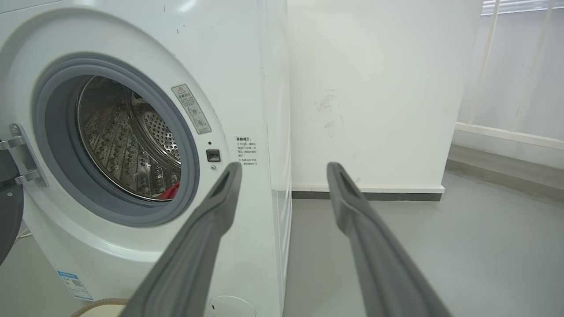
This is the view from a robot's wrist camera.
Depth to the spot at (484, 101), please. The camera is 124cm from the spot at (484, 101).
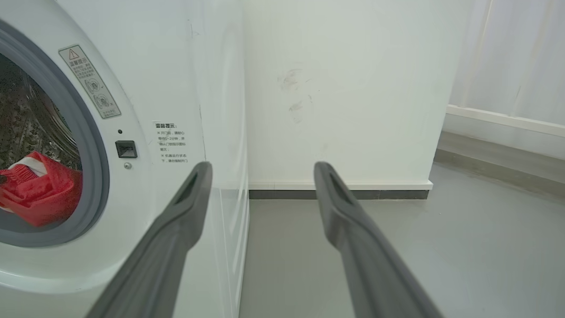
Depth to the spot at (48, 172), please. The camera is 34cm from the spot at (48, 172).
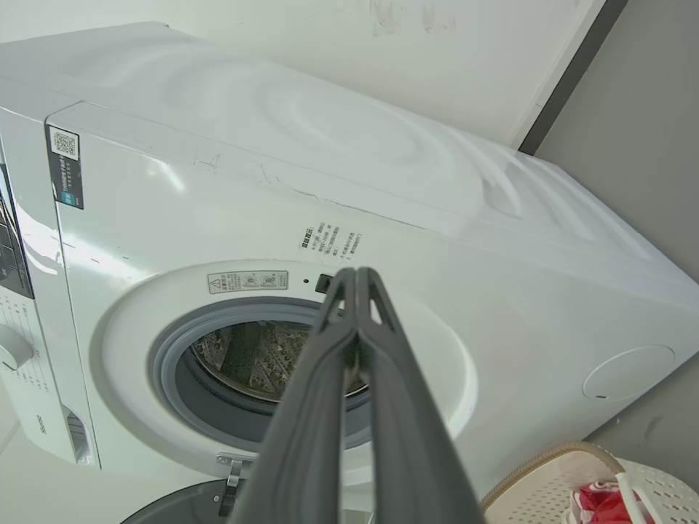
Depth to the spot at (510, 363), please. The camera is 42cm from the spot at (510, 363).
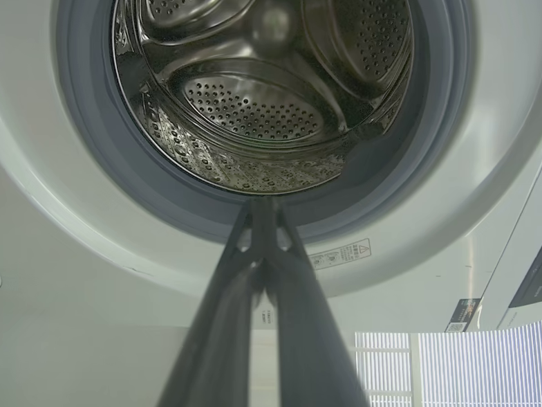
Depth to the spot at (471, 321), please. The camera is 42cm from the spot at (471, 321).
